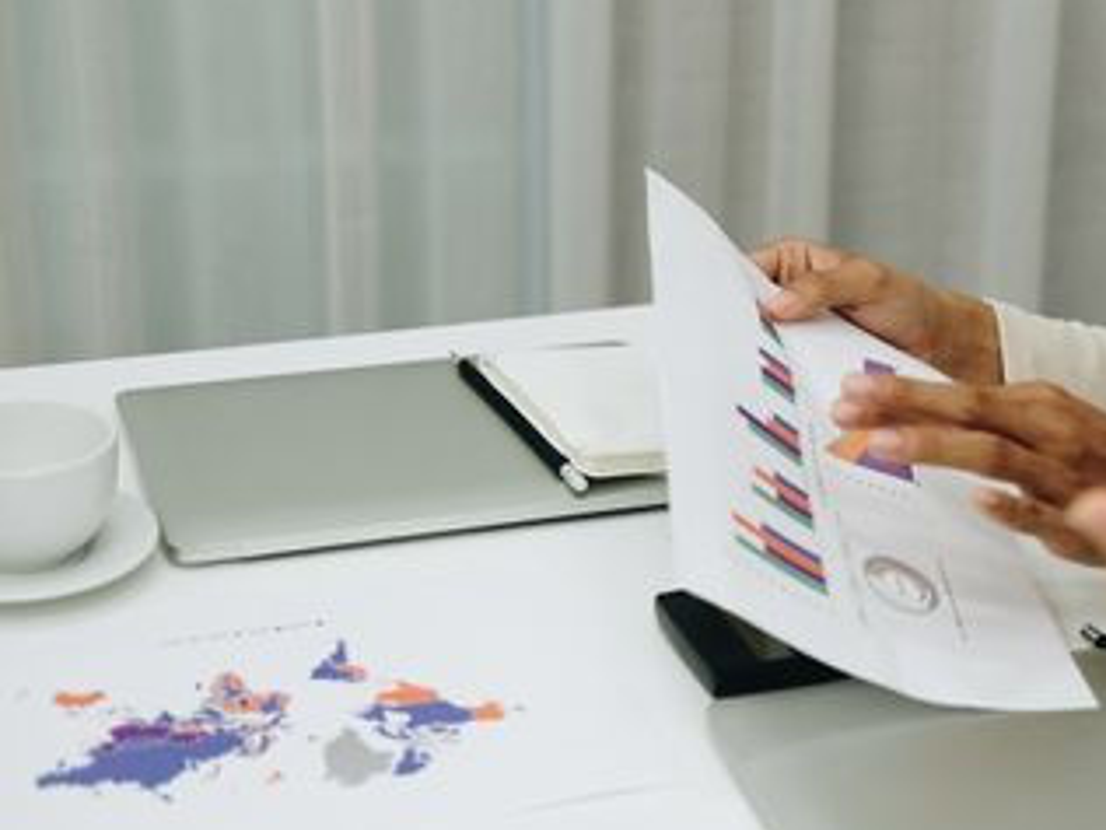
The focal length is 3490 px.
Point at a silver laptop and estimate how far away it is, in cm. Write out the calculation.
Position in the image: (341, 460)
Endpoints: (131, 446), (663, 481)
Span in pixels = √((663 − 131)² + (481 − 446)²) = 533 px
Real span ≈ 25.1 cm
Depth = focal length × real span / span in pixels = 3490 × 25.1 / 533 = 164.4 cm
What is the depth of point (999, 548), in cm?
155.1
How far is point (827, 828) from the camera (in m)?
1.359
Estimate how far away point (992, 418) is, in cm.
157.8
